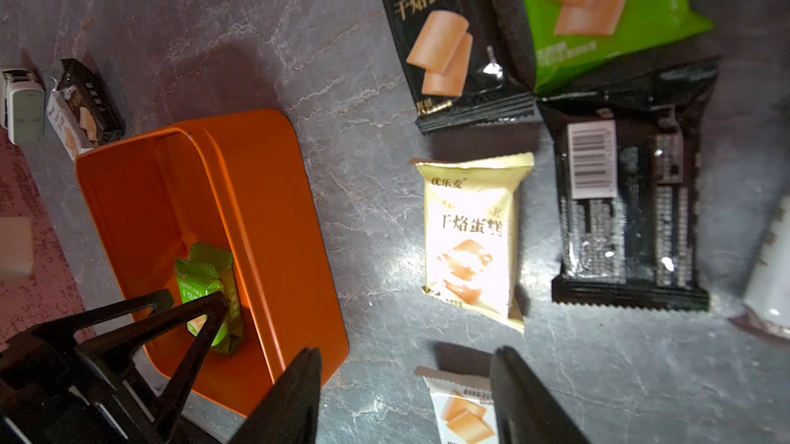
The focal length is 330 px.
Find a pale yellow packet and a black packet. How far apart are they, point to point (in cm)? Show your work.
Pale yellow packet: at (472, 240), depth ≈ 15.4 cm
Black packet: at (451, 31), depth ≈ 13.3 cm
Offset across the image ≈ 8.3 cm
Depth offset = 15.4 - 13.3 = 2.1 cm
Straight-line distance = √(offset across the image² + depth offset²) = √(8.3² + 2.1²) = 8.6 cm
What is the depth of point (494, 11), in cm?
12.7
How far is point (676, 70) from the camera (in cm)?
10.4
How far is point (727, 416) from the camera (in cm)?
13.6
